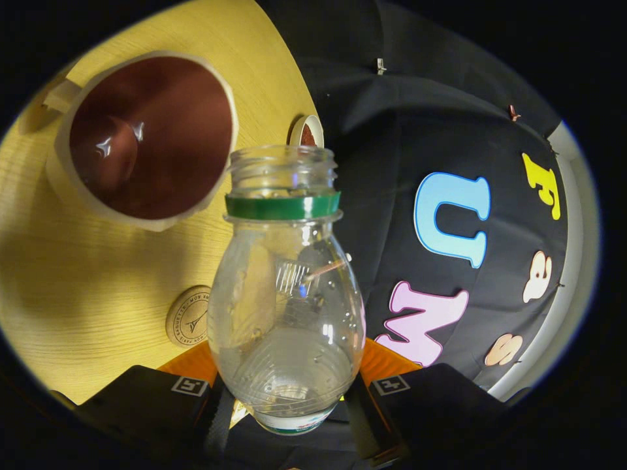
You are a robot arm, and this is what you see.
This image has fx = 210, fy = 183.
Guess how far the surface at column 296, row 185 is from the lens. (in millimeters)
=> Its depth is about 72 mm.
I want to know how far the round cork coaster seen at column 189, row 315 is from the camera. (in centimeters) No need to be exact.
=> Its depth is about 24 cm.
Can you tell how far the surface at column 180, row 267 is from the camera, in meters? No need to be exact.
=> It's about 0.24 m away.
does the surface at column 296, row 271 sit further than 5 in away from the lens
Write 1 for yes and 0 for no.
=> 0
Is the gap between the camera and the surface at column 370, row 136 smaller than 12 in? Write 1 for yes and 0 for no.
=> 0
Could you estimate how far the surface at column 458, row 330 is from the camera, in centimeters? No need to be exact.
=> Looks like 54 cm.
